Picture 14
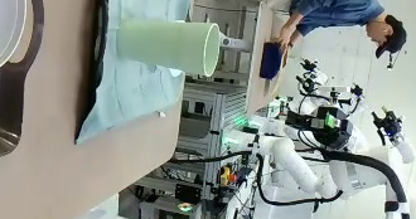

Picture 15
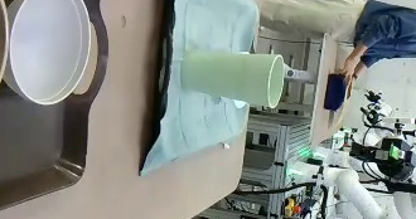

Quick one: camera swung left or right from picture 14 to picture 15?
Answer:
Left.
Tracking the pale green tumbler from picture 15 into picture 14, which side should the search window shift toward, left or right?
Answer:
Left.
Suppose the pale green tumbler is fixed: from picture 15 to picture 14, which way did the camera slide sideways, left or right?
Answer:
Right.
